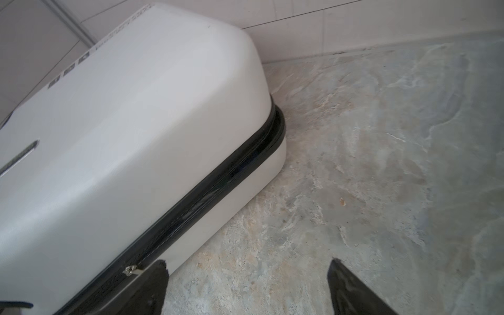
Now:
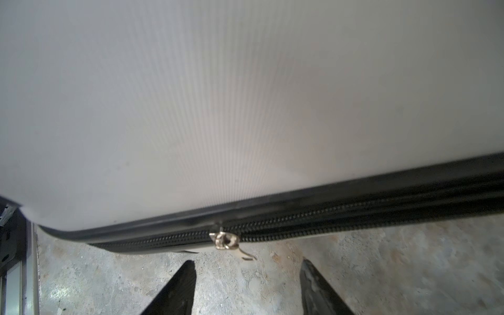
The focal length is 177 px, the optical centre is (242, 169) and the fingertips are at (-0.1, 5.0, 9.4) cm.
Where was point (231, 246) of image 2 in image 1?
[134, 269]
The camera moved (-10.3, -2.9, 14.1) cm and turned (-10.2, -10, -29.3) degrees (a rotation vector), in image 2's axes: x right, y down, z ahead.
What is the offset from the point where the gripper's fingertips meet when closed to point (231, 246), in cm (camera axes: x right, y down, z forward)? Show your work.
Match in image 1: (134, 269)
Lens distortion: small
With the camera's turn undone = (134, 269) rotated by (10.2, 10, 29.3) degrees = (154, 177)
Disparity in x = 154 - 231 = -77 px
Pixels from centre = 154 - 242 = -88 px
Depth = (focal length × move right - pixels from centre × move ahead) / disparity = (177 × (-10.3) - (-88) × 14.1) / (-77) = (-1823.1 - (-1240.8)) / (-77) = -582.3 / (-77) = 7.6 cm
Right of the camera ≈ -0.5 cm
Down from the camera ≈ 3.0 cm
Offset = (right, down, depth) - fingertips = (-0.5, 3.0, 7.6) - (-0.1, 5.0, 9.4) = (-0.4, -2.0, -1.8) cm
Would closing now pinch that exact spot? no
